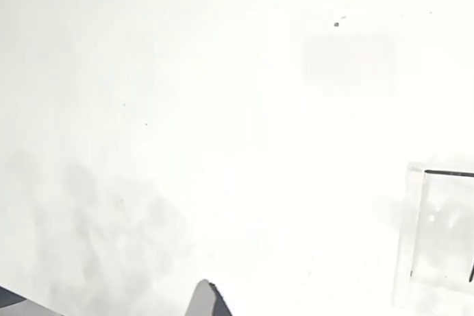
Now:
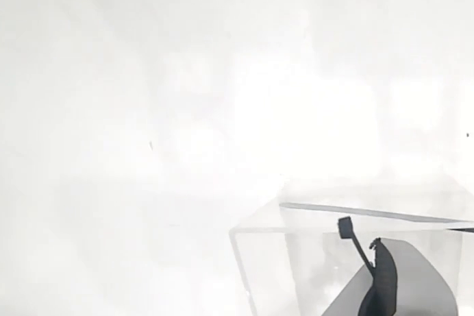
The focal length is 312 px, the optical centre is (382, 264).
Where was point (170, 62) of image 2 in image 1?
[381, 63]
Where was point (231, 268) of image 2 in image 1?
[378, 202]
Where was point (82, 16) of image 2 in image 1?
[341, 40]
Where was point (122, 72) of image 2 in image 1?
[352, 70]
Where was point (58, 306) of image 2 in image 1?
[260, 222]
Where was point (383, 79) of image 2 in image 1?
out of view
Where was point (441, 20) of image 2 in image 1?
out of view
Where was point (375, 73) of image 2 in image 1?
out of view
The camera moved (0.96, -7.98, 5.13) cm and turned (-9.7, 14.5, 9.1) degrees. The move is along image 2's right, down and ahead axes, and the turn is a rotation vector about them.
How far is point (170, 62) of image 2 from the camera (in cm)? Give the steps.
Same point in image 1: (381, 63)
Lens distortion: too large to triangulate
Depth by eye ≈ 11.6 cm
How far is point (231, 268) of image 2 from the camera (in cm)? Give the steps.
Same point in image 1: (378, 202)
Lens distortion: small
Corrected for the turn = (378, 202) rotated by (9.7, -14.5, -9.1) degrees = (279, 149)
Shift in y = 149 - 268 = -119 px
Pixels from centre = 149 - 264 = -115 px
Depth = (focal length · move down - pixels from centre · move ahead) / shift = (312 · (-7.98) - (-115) · 5.13) / (-119) = (-2489.76 - (-589.95)) / (-119) = -1899.81 / (-119) = 16.0 cm
